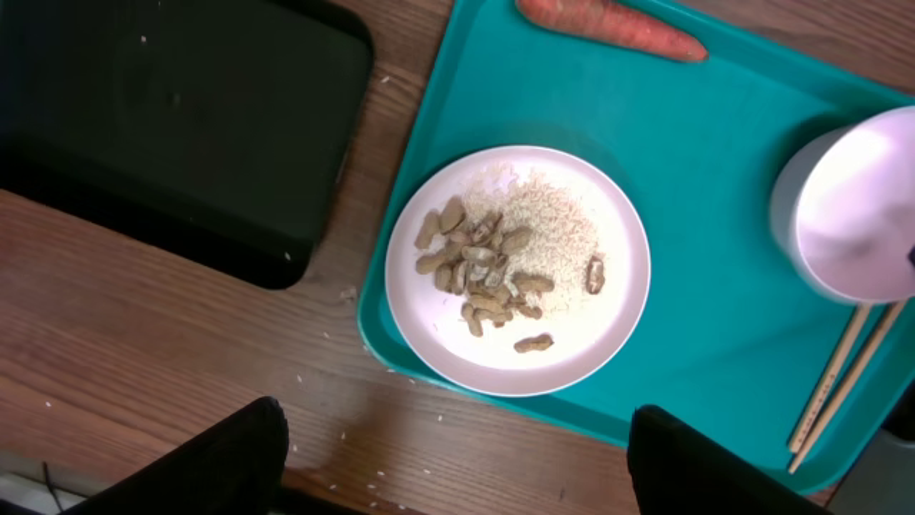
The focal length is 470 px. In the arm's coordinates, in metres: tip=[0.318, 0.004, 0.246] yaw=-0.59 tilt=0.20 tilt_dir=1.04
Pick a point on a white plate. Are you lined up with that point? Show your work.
White plate: at (445, 344)
Going straight down, the gripper lands at: (462, 220)
Offset right in the image ≈ -0.012 m
Offset up in the image ≈ -0.097 m
Image right, in the arm's axes = (cos(yaw), sin(yaw)) = (cos(-0.59), sin(-0.59)) = (0.831, -0.556)
Image up, in the arm's axes = (-sin(yaw), cos(yaw)) = (0.556, 0.831)
Move = offset right × image right + offset up × image up = -0.012 × (0.831, -0.556) + (-0.097) × (0.556, 0.831) = (-0.064, -0.074) m
Target = tip + move = (0.318, 0.004) + (-0.064, -0.074) = (0.254, -0.070) m
Length of the move = √((-0.064)² + (-0.074)²) = 0.098 m
Lined up (within 0.02 m)? 0.098 ≥ 0.02, so no
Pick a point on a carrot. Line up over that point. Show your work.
Carrot: at (615, 26)
Going straight down, the gripper lands at: (462, 220)
Offset right in the image ≈ 0.091 m
Offset up in the image ≈ 0.125 m
Image right, in the arm's axes = (cos(yaw), sin(yaw)) = (cos(-0.59), sin(-0.59)) = (0.831, -0.556)
Image up, in the arm's axes = (-sin(yaw), cos(yaw)) = (0.556, 0.831)
Move = offset right × image right + offset up × image up = 0.091 × (0.831, -0.556) + 0.125 × (0.556, 0.831) = (0.145, 0.053) m
Target = tip + move = (0.318, 0.004) + (0.145, 0.053) = (0.463, 0.057) m
Length of the move = √(0.145² + 0.053²) = 0.154 m
Lined up before moving (within 0.02 m)? 0.154 ≥ 0.02, so no
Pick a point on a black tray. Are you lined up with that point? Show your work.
Black tray: at (170, 116)
Going straight down, the gripper lands at: (462, 220)
Offset right in the image ≈ -0.206 m
Offset up in the image ≈ 0.070 m
Image right, in the arm's axes = (cos(yaw), sin(yaw)) = (cos(-0.59), sin(-0.59)) = (0.831, -0.556)
Image up, in the arm's axes = (-sin(yaw), cos(yaw)) = (0.556, 0.831)
Move = offset right × image right + offset up × image up = -0.206 × (0.831, -0.556) + 0.070 × (0.556, 0.831) = (-0.132, 0.173) m
Target = tip + move = (0.318, 0.004) + (-0.132, 0.173) = (0.186, 0.177) m
Length of the move = √((-0.132)² + 0.173²) = 0.218 m
Lined up (within 0.02 m)? 0.218 ≥ 0.02, so no
